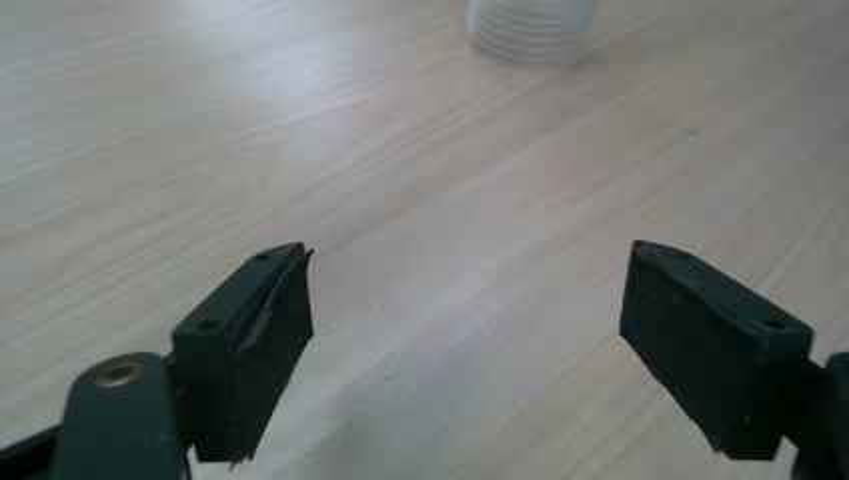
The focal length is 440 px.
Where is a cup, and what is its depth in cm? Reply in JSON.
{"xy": [525, 33], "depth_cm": 22.0}
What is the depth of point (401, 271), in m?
0.161
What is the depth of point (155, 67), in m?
0.222
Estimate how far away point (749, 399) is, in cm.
6.6
